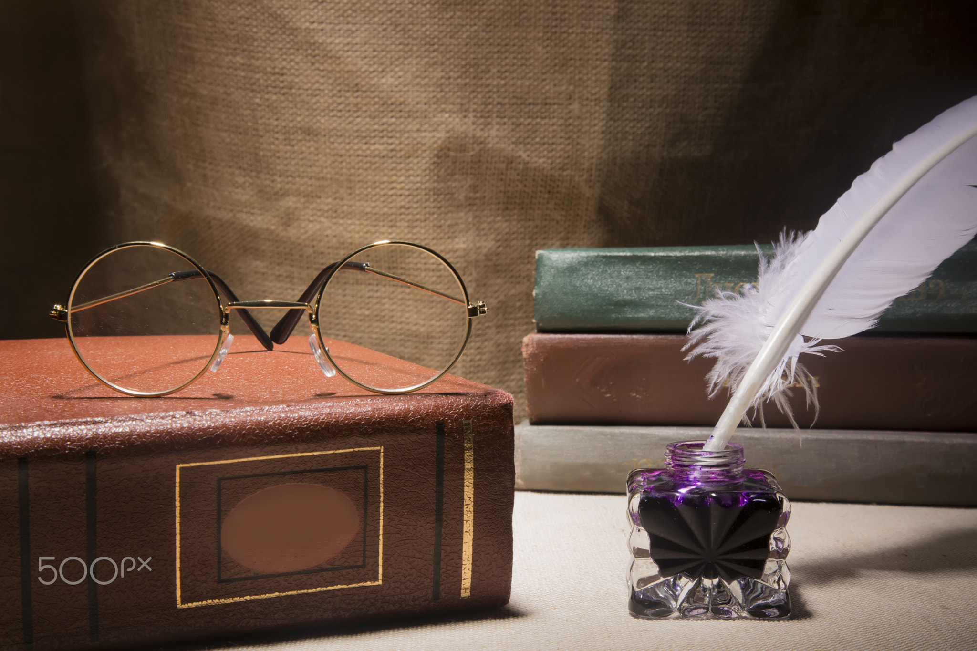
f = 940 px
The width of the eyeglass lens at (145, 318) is 4.7 cm.
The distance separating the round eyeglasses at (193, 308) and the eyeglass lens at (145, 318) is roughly 1.6 cm.
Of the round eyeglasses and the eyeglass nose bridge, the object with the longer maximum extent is the round eyeglasses.
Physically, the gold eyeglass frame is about 13.1 cm in length.
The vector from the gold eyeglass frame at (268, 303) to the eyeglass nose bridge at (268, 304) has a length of 0.3 cm.
